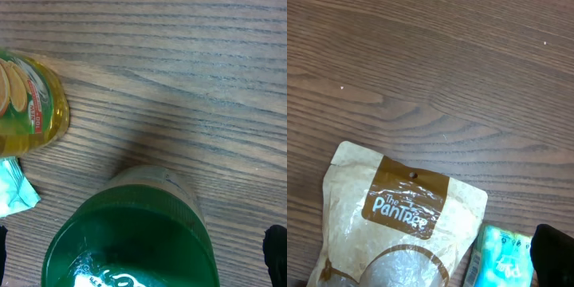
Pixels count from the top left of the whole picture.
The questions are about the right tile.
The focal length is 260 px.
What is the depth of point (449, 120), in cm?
27.5
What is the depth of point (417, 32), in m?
0.288
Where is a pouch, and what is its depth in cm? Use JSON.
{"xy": [398, 198], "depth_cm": 23.0}
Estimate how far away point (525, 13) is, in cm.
30.6
